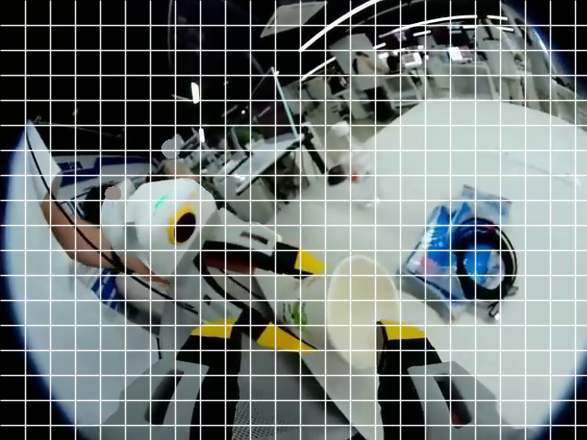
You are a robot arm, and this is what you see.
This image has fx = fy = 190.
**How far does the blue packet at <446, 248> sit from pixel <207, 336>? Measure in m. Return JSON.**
{"estimate_m": 0.268}

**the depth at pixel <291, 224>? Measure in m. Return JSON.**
{"estimate_m": 0.498}

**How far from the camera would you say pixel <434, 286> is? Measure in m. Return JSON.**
{"estimate_m": 0.186}

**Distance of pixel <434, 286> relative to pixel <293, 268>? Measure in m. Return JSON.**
{"estimate_m": 0.169}

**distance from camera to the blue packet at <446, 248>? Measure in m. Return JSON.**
{"estimate_m": 0.203}

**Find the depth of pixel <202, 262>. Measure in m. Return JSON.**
{"estimate_m": 0.147}

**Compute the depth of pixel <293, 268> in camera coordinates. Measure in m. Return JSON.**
{"estimate_m": 0.163}

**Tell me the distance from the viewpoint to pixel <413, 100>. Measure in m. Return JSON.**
{"estimate_m": 1.920}

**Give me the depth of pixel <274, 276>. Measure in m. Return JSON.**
{"estimate_m": 0.389}

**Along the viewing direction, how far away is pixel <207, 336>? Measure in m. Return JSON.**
{"estimate_m": 0.081}

